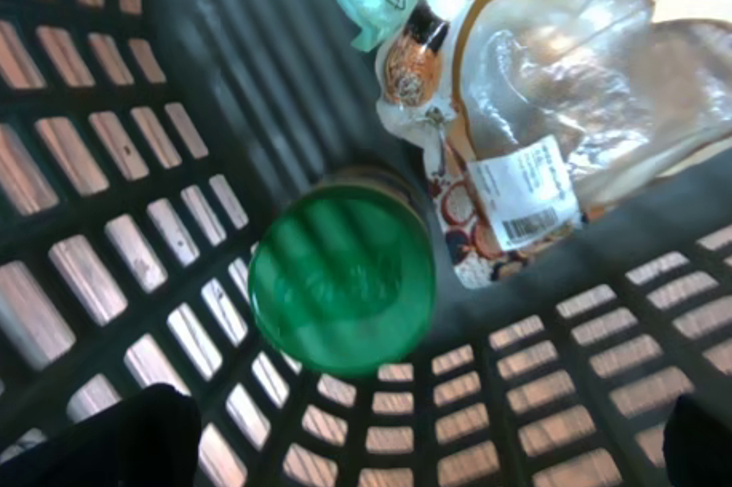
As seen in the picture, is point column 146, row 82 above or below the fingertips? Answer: Above.
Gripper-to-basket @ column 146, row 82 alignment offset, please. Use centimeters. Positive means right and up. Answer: (-11.3, 3.5)
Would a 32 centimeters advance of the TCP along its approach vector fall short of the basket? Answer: No.
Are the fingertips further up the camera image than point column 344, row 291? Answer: No.
